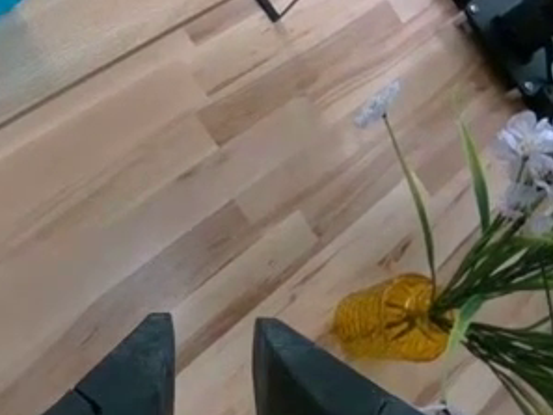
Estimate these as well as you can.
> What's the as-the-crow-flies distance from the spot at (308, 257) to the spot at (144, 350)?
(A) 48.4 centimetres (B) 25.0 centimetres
(A) 48.4 centimetres
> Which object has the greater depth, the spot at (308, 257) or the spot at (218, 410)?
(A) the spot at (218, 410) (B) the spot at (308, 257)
(B) the spot at (308, 257)
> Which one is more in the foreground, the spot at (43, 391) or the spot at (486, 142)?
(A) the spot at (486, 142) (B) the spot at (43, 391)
(B) the spot at (43, 391)
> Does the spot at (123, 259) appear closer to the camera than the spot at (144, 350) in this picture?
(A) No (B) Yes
(A) No
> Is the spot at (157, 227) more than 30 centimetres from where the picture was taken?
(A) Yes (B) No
(A) Yes
